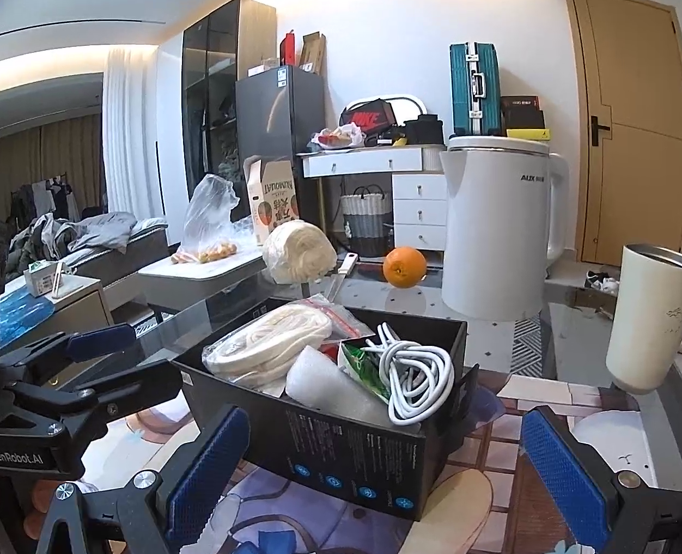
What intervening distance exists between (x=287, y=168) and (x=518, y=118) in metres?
1.35

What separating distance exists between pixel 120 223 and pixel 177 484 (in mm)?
2196

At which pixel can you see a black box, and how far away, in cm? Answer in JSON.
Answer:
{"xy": [349, 462], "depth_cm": 15.2}

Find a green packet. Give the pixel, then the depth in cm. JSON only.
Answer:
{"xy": [366, 369], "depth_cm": 18.6}

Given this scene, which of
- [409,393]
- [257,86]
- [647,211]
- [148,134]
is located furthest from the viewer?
[148,134]

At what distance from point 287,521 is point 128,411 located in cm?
11.4

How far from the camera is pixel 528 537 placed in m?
0.12

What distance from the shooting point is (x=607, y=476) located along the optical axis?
1.97 inches

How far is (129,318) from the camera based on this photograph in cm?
168.6

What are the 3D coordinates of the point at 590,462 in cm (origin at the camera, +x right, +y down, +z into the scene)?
(6.2, 4.6, 5.7)

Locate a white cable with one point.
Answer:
(420,375)

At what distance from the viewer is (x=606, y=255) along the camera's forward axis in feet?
5.99

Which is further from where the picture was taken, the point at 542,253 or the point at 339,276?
the point at 339,276

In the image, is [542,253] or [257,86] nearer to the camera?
[542,253]

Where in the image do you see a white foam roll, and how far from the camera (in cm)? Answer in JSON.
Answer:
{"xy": [333, 391], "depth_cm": 17.4}

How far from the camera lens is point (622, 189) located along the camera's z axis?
162.0 centimetres

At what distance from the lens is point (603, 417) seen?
0.19 m

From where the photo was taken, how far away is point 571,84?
1565mm

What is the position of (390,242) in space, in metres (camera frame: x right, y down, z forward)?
(0.327, -0.236, 2.227)

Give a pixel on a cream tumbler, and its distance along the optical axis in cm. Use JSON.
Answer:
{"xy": [649, 315], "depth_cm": 18.3}

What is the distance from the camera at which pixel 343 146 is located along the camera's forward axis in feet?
6.92

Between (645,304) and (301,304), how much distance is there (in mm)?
282
